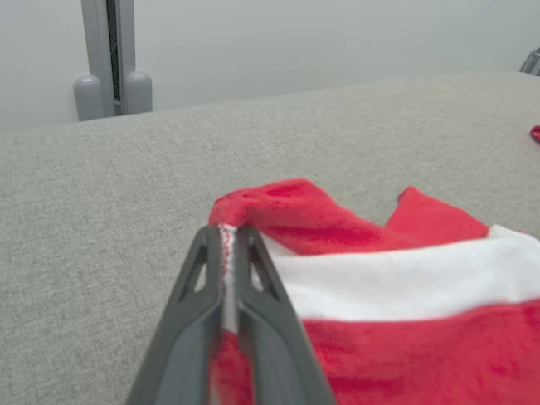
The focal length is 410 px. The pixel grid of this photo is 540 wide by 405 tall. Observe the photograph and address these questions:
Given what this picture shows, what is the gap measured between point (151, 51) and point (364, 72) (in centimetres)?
43.2

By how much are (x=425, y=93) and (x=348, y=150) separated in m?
0.171

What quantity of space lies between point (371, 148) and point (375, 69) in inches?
23.00

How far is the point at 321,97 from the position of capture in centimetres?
38.6

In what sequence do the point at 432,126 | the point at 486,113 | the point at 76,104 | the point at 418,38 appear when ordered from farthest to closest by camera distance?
the point at 418,38 > the point at 76,104 > the point at 486,113 > the point at 432,126

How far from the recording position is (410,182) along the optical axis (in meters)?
0.285

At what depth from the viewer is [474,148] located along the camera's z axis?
1.118ft

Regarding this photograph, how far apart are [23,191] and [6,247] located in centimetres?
4.6

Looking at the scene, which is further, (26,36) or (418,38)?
(418,38)

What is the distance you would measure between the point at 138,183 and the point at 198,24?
439 millimetres

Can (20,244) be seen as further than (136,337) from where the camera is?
Yes

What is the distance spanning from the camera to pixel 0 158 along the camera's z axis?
0.253 meters

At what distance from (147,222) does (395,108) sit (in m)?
0.265

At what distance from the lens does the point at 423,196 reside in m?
0.265

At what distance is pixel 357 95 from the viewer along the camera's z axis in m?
0.401

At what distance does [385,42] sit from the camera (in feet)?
2.633

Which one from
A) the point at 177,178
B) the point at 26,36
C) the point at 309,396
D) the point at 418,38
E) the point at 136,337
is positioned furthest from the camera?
the point at 418,38

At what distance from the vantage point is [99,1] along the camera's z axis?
52.0cm

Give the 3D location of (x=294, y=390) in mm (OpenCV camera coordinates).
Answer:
(4, 29, 63)

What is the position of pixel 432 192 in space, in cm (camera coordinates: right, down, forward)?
(10.8, -0.7, 28.0)

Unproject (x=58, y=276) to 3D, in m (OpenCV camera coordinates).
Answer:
(-0.100, 0.035, 0.185)

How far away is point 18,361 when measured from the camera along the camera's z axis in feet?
0.504

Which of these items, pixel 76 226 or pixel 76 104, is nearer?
pixel 76 226
